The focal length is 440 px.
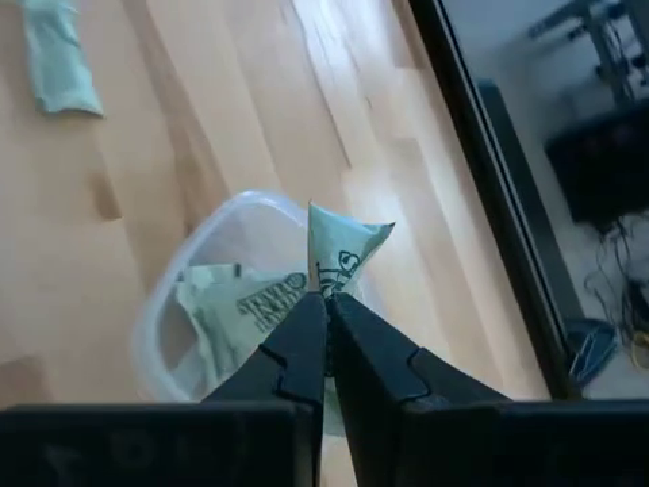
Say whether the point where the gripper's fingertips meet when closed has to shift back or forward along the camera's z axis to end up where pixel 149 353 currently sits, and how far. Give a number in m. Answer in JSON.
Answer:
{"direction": "forward", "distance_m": 0.065}

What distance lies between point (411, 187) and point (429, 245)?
0.042 metres

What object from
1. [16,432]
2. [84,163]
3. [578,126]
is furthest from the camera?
[578,126]

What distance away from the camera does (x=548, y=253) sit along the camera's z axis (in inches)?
84.63

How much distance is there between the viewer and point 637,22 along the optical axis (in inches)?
90.92

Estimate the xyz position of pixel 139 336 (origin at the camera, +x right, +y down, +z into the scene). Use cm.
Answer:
(-7.6, 3.8, 17.6)

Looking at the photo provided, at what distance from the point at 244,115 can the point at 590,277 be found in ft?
8.348

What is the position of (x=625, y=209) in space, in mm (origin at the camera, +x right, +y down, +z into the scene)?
(1470, -170, 2244)

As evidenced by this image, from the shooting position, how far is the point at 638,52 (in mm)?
2487

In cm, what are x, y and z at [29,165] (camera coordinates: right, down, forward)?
(-11.8, -3.1, 16.7)

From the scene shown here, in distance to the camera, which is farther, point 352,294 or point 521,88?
point 521,88

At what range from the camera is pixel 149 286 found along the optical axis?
185 mm

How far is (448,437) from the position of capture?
0.051 meters

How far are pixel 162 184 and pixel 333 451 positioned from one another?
154 mm

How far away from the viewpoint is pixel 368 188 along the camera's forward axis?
282mm

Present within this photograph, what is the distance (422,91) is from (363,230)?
0.263 m

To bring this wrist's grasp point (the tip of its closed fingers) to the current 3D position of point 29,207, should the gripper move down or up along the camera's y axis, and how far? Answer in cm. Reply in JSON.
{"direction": "up", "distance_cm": 3.2}

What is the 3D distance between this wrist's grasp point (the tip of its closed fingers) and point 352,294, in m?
0.008

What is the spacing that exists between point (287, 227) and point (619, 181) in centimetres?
249.1

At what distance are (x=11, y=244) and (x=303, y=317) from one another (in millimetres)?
133

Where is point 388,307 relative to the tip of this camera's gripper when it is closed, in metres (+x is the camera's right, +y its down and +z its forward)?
(0.035, 0.021, 0.159)

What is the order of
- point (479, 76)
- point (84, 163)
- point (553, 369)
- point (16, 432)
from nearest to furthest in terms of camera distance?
1. point (16, 432)
2. point (84, 163)
3. point (553, 369)
4. point (479, 76)

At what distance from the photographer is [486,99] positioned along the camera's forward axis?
83.62 inches

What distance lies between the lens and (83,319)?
0.547 feet

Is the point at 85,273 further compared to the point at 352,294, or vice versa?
the point at 85,273

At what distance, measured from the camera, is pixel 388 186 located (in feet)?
0.964

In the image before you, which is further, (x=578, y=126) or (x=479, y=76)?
(x=578, y=126)
